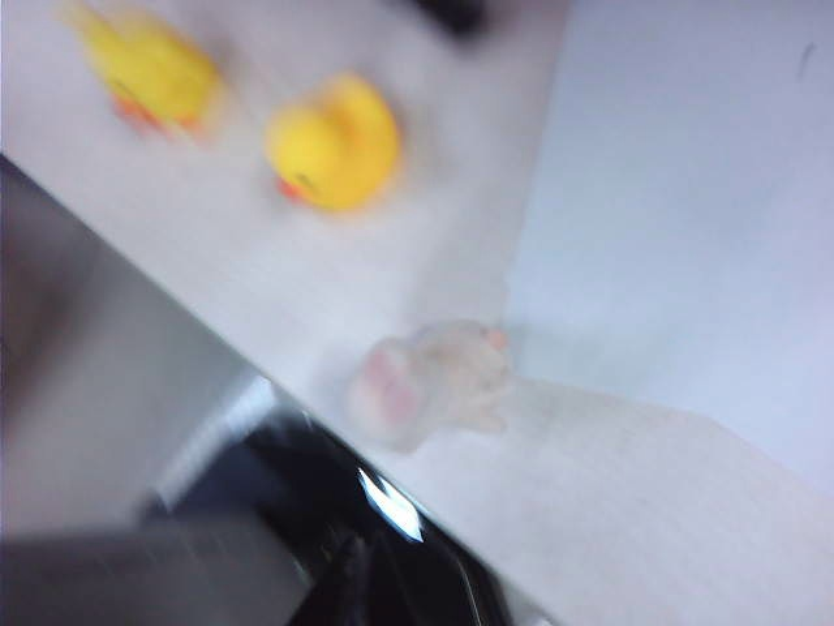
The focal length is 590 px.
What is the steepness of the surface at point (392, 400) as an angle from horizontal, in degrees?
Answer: 22
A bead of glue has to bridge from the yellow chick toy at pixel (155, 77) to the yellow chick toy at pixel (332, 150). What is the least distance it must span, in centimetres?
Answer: 5
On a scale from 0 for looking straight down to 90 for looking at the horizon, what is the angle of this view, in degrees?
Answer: 18
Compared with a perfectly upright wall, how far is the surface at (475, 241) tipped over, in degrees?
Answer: 90
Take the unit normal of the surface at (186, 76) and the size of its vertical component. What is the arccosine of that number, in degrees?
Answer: 85
